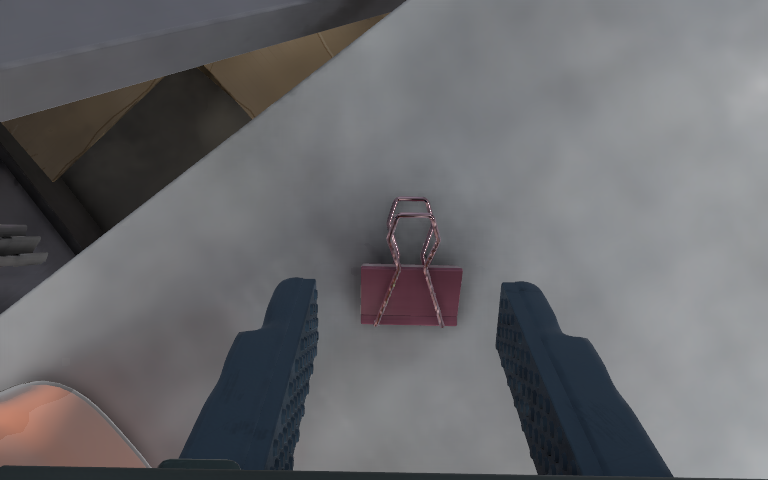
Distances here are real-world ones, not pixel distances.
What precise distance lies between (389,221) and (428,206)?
0.046 feet

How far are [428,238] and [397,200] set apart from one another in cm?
1.6

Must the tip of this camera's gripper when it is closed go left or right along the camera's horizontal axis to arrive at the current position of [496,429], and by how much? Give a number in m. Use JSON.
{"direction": "right", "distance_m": 0.031}

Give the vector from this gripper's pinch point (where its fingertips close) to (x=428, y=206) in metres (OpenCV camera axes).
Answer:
(0.008, -0.031, 0.033)

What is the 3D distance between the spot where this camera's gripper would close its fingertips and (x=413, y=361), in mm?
42

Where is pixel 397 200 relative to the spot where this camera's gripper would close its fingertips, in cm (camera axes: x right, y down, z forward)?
(-0.2, -3.3, 3.3)

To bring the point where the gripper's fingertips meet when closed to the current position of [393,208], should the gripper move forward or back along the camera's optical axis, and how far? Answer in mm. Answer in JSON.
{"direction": "forward", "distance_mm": 33}

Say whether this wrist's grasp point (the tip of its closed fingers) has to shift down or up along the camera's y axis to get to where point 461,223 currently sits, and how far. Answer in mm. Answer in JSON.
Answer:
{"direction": "up", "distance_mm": 25}

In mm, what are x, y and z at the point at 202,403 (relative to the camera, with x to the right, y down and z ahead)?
(-61, 55, 198)

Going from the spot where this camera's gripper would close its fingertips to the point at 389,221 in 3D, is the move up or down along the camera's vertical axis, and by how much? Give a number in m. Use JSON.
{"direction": "up", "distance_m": 0.026}

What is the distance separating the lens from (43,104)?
131mm

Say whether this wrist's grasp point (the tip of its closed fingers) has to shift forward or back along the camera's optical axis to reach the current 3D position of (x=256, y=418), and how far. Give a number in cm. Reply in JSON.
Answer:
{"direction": "back", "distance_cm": 6.0}

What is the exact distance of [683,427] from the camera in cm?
19.9

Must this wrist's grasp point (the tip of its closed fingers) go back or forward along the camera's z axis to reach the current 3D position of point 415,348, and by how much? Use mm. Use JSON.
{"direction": "forward", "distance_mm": 36}

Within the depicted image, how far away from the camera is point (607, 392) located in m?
0.112

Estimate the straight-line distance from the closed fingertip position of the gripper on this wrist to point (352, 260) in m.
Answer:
0.041

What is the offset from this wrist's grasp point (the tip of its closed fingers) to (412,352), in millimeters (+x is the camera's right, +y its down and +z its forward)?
(3, 18, 36)

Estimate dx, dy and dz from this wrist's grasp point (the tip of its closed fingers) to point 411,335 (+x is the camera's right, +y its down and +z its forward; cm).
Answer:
(0.3, 1.2, 3.5)

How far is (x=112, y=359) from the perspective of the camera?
198mm
